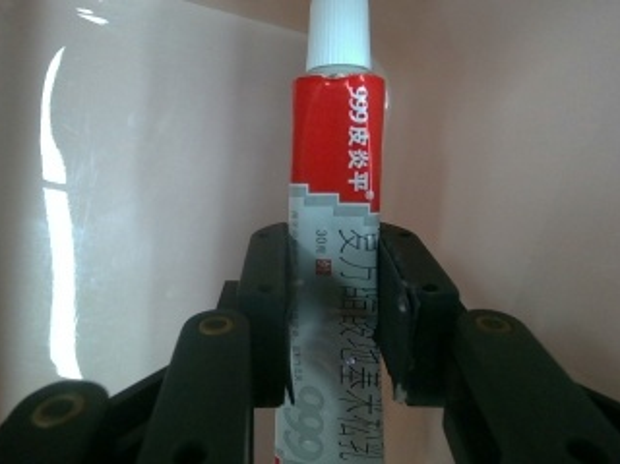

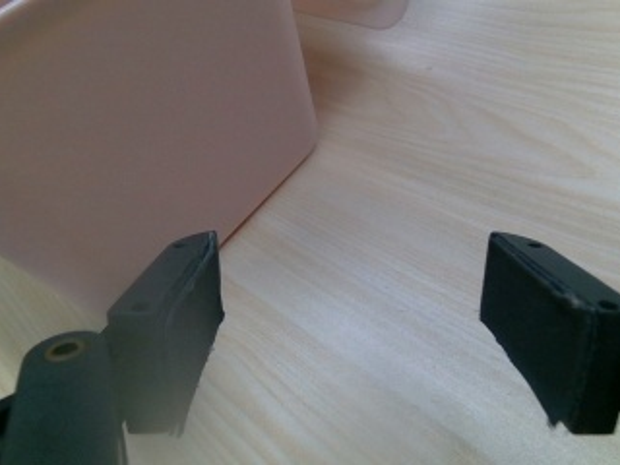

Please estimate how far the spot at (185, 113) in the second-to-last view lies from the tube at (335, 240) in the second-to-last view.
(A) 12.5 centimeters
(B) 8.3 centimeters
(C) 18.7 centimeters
B

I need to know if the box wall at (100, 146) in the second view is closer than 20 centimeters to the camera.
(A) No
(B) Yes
B

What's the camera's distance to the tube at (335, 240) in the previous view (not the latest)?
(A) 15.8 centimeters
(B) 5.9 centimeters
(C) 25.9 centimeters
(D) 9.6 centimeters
D

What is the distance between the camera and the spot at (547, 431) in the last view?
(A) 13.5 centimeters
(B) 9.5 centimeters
A

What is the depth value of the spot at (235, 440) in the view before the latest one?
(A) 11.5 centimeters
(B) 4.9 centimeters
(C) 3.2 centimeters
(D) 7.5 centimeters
B

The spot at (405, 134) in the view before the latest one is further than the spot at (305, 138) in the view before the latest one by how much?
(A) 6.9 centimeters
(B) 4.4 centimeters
A

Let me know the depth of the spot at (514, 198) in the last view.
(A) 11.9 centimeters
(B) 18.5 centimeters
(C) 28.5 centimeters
B

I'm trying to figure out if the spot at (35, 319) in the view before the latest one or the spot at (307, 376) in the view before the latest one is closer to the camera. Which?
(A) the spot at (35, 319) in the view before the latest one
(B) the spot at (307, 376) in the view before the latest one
B

